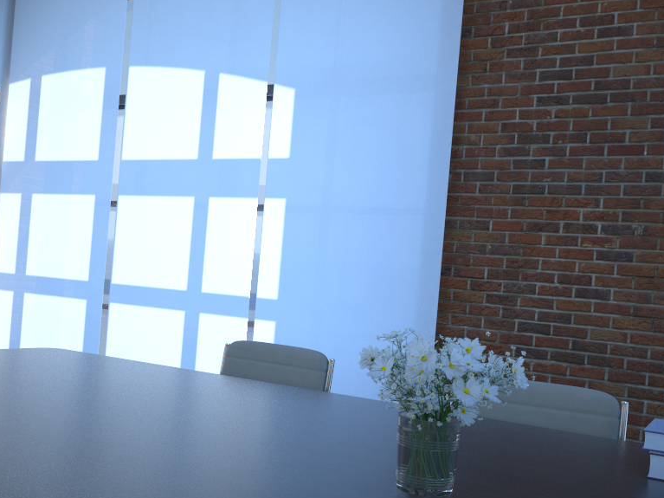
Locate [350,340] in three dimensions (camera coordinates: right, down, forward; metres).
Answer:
(0.11, 0.53, 4.42)

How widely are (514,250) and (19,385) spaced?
265cm

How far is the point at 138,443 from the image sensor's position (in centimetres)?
162

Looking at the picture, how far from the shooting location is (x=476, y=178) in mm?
4203

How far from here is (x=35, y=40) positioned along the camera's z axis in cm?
602

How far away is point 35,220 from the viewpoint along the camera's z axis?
19.3 feet

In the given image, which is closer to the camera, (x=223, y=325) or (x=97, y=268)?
(x=223, y=325)

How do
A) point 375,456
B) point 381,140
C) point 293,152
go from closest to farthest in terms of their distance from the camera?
point 375,456, point 381,140, point 293,152

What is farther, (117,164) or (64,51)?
(117,164)

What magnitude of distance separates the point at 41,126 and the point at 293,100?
2.28 metres

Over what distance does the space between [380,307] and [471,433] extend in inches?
90.3

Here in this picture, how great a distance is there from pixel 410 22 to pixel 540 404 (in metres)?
2.66

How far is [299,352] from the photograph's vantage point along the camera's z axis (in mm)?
3017

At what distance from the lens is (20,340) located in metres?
5.85

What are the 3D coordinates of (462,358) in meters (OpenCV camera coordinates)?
(0.23, 0.19, 1.33)

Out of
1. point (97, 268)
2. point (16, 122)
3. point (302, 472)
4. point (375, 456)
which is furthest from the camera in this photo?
point (16, 122)

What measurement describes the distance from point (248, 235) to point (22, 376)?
8.24 ft

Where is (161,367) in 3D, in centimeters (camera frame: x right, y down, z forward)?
(-66, 46, 294)

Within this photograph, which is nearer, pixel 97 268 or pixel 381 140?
pixel 381 140

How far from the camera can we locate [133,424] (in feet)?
5.93

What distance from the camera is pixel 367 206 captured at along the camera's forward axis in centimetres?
444

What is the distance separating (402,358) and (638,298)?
2607 millimetres

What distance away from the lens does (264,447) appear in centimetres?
168
